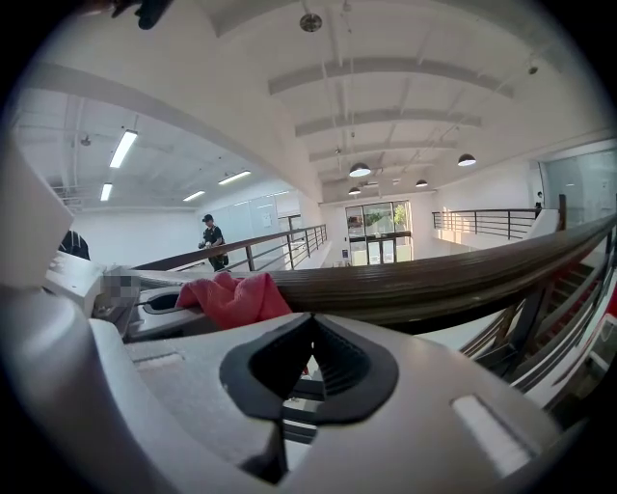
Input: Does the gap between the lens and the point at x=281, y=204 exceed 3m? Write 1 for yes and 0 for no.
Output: 1
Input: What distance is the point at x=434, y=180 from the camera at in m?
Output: 5.39m.
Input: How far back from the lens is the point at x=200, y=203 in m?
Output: 5.58m.
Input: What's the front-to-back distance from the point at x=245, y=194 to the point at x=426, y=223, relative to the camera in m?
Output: 1.43m.
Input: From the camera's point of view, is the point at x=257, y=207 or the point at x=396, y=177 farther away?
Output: The point at x=396, y=177.
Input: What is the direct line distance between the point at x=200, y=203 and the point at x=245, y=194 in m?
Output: 2.61m.
